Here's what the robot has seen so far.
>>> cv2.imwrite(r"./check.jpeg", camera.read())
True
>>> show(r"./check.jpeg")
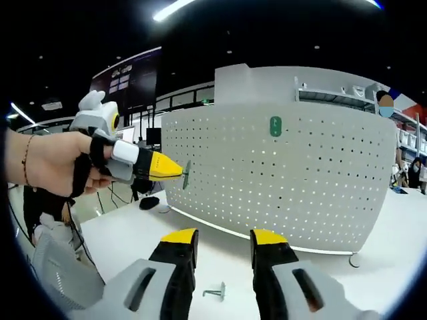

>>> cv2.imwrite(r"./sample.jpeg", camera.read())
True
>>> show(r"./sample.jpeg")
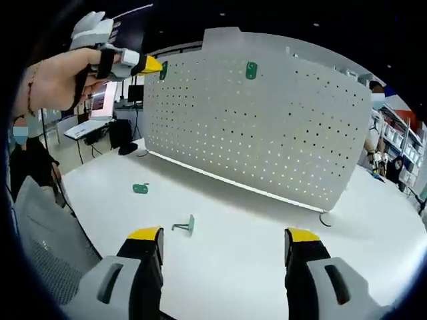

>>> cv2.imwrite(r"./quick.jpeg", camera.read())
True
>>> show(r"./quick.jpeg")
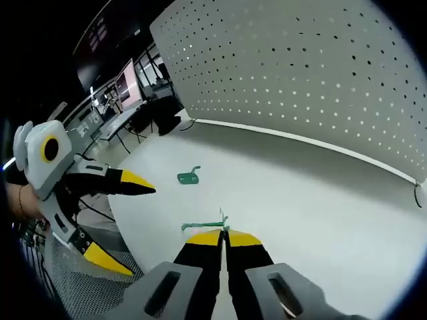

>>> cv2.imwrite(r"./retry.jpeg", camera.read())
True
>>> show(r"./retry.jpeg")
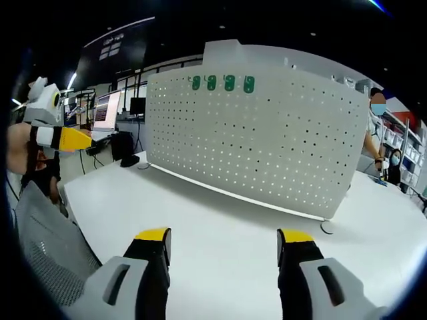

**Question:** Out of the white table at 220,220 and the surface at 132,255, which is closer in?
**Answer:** surface at 132,255

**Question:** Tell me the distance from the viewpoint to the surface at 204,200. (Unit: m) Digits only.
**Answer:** 0.386

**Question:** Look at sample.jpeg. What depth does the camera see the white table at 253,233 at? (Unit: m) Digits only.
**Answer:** 0.265

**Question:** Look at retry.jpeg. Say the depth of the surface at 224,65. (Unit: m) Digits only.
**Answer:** 0.304

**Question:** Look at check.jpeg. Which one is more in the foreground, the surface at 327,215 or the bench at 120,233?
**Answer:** surface at 327,215

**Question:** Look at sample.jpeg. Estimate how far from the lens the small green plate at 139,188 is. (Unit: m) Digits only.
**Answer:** 0.316

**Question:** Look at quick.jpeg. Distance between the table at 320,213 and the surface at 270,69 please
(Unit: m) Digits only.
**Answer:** 0.237

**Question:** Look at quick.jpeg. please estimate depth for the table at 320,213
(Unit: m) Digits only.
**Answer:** 0.150

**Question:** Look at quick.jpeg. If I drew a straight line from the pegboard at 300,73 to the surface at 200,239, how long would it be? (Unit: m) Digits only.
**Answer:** 0.246

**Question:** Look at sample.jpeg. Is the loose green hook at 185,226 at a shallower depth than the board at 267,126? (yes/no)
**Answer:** yes

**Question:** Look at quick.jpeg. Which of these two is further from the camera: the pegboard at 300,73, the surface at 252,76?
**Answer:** surface at 252,76

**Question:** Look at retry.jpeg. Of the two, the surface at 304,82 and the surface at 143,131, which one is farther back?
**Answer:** surface at 143,131

